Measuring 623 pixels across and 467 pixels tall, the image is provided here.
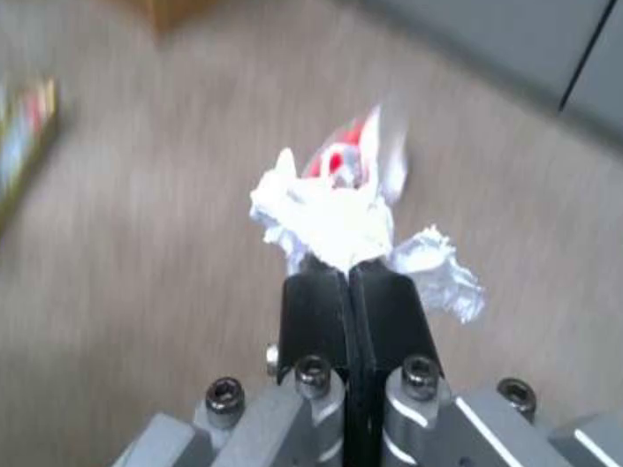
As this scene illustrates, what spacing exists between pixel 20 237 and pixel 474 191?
0.523 meters

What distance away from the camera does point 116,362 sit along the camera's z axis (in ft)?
1.257

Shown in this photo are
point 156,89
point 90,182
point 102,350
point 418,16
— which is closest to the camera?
point 102,350

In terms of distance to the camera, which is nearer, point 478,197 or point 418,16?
point 478,197

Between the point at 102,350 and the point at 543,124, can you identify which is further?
the point at 543,124

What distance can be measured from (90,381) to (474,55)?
66.7 centimetres

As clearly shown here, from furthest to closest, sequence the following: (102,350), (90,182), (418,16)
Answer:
(418,16), (90,182), (102,350)

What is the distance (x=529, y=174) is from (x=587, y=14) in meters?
0.198

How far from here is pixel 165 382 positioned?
0.375 metres

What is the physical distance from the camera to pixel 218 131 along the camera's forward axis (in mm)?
563

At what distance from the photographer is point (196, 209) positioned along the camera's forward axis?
1.604ft

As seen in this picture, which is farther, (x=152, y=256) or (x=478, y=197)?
(x=478, y=197)

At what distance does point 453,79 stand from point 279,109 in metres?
0.284

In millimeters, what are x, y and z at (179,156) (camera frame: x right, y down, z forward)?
(-163, -70, 532)

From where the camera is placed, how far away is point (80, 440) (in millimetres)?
345

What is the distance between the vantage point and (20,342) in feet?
1.257

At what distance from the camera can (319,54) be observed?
26.89 inches

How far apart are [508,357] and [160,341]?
1.105 ft

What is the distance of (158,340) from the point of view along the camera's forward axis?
15.67 inches

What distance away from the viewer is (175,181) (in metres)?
0.509

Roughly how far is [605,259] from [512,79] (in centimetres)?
28.6

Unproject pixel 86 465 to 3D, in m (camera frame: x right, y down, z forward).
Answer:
(-0.183, 0.141, 0.336)

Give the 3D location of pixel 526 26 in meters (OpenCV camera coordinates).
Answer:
(0.323, -0.234, 0.671)
